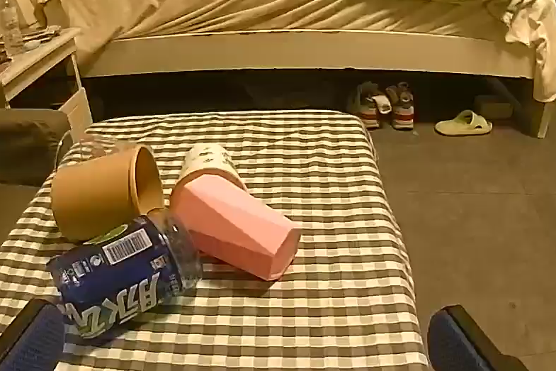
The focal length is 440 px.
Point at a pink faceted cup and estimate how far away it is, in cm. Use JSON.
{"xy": [239, 231], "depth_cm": 33.9}
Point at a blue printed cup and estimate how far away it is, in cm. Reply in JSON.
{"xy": [125, 281], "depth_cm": 29.6}
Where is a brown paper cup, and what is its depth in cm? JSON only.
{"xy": [103, 194], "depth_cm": 36.0}
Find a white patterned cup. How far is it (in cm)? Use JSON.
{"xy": [210, 164], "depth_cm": 39.1}
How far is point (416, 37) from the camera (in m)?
1.348
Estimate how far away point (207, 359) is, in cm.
29.7
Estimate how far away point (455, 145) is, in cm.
147.1
